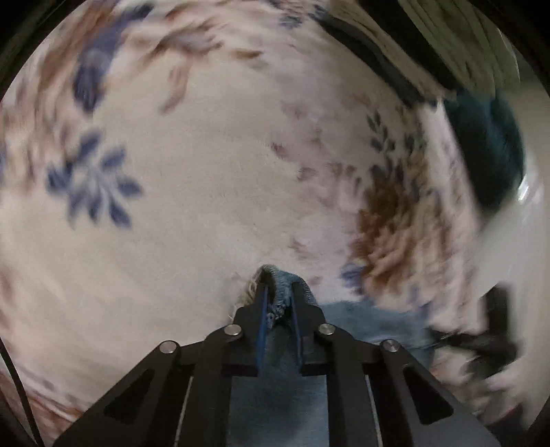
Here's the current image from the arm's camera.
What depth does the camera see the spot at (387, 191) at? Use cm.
21.1 cm
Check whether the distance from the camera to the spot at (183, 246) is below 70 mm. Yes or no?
No
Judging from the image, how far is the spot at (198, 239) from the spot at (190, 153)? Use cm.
4.7 cm
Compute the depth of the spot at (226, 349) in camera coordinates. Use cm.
6.4 cm
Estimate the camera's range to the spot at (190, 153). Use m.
0.101 m
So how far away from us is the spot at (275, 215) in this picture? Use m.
0.130 m
